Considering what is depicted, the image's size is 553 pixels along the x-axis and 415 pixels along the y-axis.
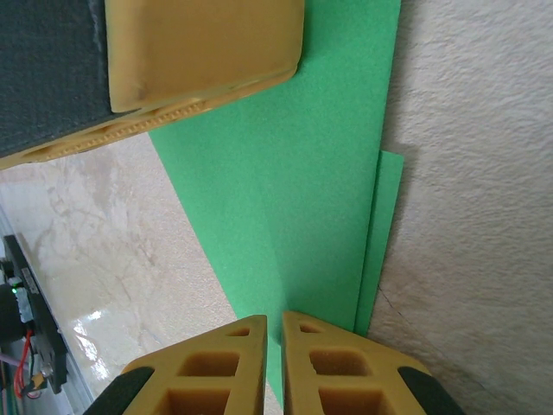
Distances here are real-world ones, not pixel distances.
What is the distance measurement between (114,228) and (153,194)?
53 mm

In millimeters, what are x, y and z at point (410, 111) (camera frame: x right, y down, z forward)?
(25, -17, 63)

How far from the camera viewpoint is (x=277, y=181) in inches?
3.42

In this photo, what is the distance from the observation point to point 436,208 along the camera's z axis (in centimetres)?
6.3

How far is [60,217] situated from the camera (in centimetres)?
24.9

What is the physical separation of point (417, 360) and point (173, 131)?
0.10 metres

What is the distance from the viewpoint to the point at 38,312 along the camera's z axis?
0.34 meters

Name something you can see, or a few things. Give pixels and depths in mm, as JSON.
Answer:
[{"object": "paper", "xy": [294, 173], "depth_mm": 82}]

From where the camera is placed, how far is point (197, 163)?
11.1 cm

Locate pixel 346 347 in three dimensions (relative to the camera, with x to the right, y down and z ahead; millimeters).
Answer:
(15, 30, 71)

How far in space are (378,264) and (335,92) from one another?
37 mm

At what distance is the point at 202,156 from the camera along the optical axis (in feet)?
0.36

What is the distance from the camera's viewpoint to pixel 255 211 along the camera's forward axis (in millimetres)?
96

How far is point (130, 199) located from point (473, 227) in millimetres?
141

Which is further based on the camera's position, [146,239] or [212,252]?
[146,239]

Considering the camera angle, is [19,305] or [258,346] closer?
[258,346]

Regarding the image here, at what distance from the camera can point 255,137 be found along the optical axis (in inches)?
3.54

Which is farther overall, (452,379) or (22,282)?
(22,282)
